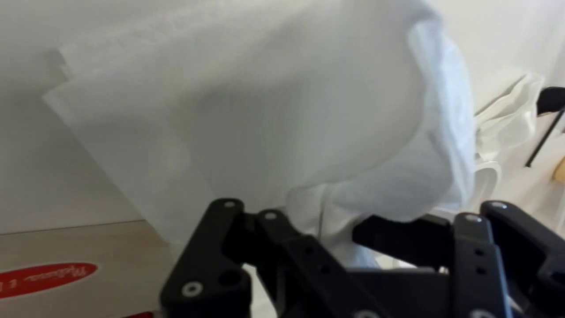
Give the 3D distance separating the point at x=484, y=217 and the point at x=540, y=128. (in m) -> 0.48 metres
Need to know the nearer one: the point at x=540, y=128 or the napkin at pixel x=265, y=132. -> the napkin at pixel x=265, y=132
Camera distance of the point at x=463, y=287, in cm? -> 8 centimetres
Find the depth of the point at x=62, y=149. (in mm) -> 162 millimetres
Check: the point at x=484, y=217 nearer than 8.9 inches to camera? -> yes
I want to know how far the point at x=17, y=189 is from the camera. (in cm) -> 16 centimetres
